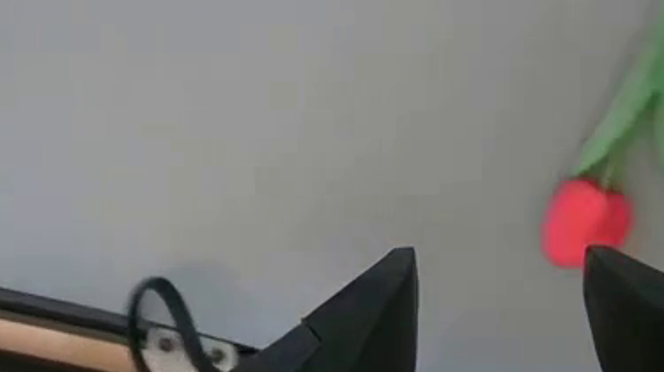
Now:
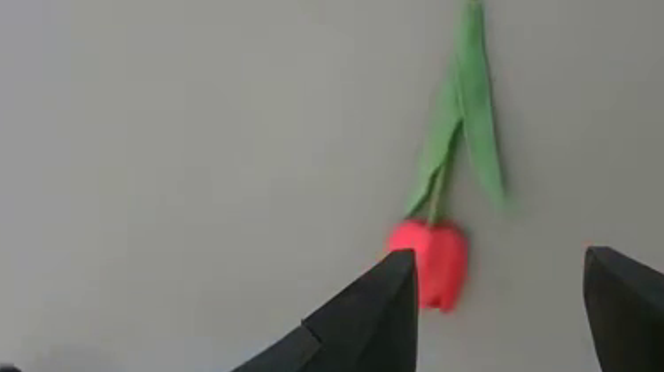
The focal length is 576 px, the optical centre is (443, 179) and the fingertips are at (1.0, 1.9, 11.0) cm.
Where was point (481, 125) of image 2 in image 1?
out of view
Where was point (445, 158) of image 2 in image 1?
[632, 124]
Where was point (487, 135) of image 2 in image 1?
out of view
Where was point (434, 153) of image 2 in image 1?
[622, 117]
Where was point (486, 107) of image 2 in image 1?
out of view
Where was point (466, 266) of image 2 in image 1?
[628, 228]
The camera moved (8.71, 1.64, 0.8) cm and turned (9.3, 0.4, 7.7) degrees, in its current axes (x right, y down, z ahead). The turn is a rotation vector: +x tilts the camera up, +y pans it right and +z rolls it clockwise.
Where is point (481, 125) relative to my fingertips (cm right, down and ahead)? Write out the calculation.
In image 1: out of view, so can't triangulate
Estimated depth ≈ 27.0 cm
Right of the camera = (x − centre x) × depth / focal length = (481 − 443) × 27.0 / 576 = 1.8 cm
Down from the camera = (y − centre y) × depth / focal length = (125 − 179) × 27.0 / 576 = -2.5 cm
Offset = (right, down, depth) − fingertips = (1.8, -2.5, 27.0) − (1.0, 1.9, 11.0) = (0.8, -4.4, 16.0) cm
Would the fingertips close on that exact spot? no
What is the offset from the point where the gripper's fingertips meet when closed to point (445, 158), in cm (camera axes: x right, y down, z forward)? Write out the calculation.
In image 1: (632, 124)
Lens distortion: small
Corrected for the turn = (632, 124) rotated by (-9.3, -0.4, -7.7) degrees = (624, 193)
Disparity in x = 624 − 445 = 179 px
Pixels from centre = 624 − 443 = 181 px
Depth = (focal length × move right − pixels from centre × move ahead) / disparity = (576 × 8.71 − 181 × 0.8) / 179 = (5016.96 − 144.8) / 179 = 4872.16 / 179 = 27.2 cm
Right of the camera = (x − centre x) × depth / focal length = (445 − 443) × 27.2 / 576 = 0.1 cm
Down from the camera = (y − centre y) × depth / focal length = (158 − 179) × 27.2 / 576 = -1.0 cm
Offset = (right, down, depth) − fingertips = (0.1, -1.0, 27.2) − (1.0, 1.9, 11.0) = (-0.9, -2.9, 16.2) cm
Would the fingertips close on that exact spot? no
